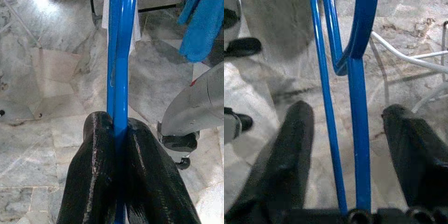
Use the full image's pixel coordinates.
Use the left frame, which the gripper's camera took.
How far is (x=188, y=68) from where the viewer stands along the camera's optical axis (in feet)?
3.213

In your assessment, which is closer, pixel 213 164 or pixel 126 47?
pixel 126 47

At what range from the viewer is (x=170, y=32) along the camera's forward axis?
1.085 m

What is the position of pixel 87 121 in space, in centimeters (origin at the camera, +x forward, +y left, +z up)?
(8.3, 1.1, -0.4)

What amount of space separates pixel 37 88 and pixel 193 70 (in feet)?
2.606

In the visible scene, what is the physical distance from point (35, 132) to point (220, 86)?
0.769m

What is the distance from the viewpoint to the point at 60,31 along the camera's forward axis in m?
1.116

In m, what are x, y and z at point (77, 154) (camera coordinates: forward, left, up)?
(0.066, 0.012, -0.015)

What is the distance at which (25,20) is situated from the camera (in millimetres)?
1172

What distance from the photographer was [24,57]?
1034 mm

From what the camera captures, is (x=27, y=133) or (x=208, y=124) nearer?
(x=208, y=124)

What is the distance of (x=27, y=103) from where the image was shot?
905 mm

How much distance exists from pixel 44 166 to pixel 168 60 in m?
0.793

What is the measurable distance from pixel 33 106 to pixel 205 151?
2.593 feet

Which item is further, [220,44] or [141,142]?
[220,44]

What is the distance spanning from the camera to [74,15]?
117.6cm

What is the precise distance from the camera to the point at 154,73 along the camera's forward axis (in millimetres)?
969
